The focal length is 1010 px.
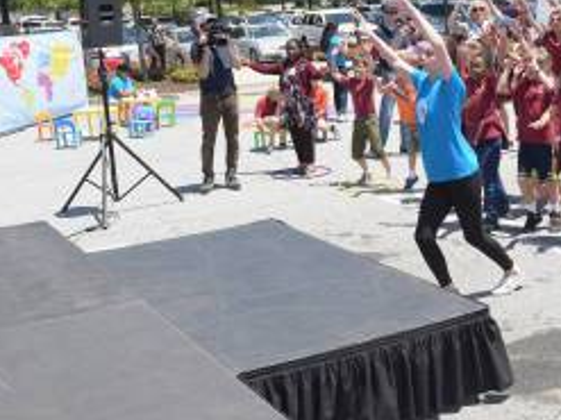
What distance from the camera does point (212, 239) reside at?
7.68m

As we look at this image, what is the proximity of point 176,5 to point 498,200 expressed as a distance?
24.8 metres

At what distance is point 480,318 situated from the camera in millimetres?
5493

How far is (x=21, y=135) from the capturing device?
2014cm

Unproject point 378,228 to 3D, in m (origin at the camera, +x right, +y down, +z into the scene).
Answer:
(0.97, 0.18, 9.99)

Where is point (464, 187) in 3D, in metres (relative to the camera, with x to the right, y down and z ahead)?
(1.20, -0.15, 6.49)

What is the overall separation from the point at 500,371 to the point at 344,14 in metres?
30.5

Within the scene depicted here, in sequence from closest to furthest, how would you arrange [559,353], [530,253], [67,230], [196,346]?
[196,346] → [559,353] → [530,253] → [67,230]

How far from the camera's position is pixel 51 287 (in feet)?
21.1

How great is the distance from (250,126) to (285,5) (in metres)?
50.7

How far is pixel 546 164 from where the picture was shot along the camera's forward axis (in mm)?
8806

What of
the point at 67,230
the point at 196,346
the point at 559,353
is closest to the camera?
the point at 196,346

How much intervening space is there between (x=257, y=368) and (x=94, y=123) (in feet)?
53.2

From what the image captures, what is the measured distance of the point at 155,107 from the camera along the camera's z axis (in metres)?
19.6

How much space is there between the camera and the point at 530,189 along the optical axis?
901 centimetres

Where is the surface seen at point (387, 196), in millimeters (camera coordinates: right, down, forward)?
(1216, -153, 11442)

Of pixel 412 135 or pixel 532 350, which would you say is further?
pixel 412 135

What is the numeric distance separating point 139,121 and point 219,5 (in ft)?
106

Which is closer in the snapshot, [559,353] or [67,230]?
[559,353]

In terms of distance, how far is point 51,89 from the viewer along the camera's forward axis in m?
21.2

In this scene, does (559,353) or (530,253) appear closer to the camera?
(559,353)

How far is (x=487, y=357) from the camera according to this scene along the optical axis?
5533mm

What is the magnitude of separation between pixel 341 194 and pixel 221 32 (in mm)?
2338
